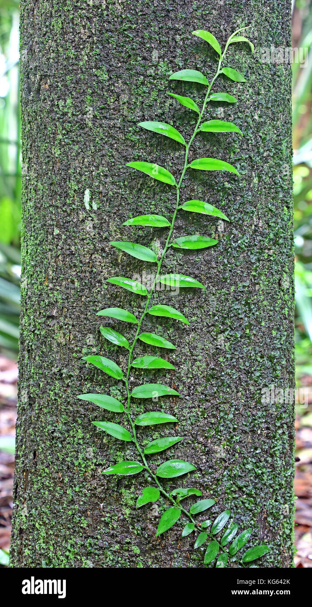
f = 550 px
> Jaw opening for the vine stem?
0.3 centimetres
> Looking at the oval green leaf located at (x=154, y=172), how wide is it?
1.3 centimetres
> From this vantage point, how far off is the oval green leaf located at (x=154, y=172)?
52.8 centimetres
> What would a ruler say the green leaf located at (x=212, y=165) is, lengthwise?
4.4 centimetres
> Width across the green leaf located at (x=212, y=165), please.
1.2 centimetres
